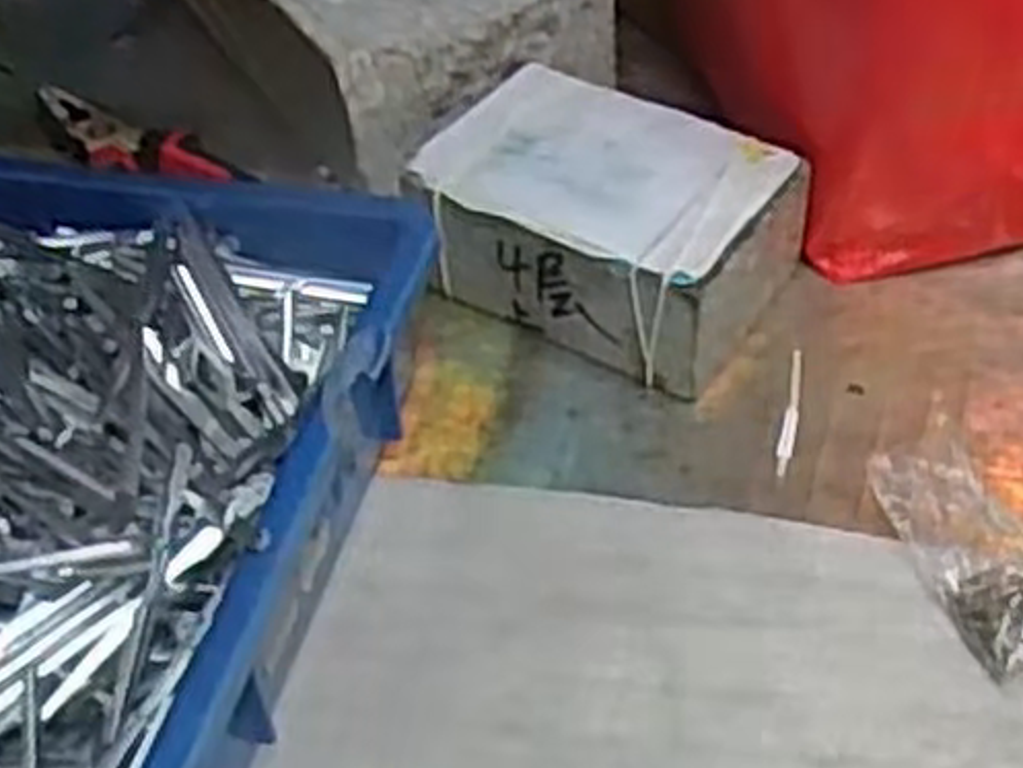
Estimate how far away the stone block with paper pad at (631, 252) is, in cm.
64.6
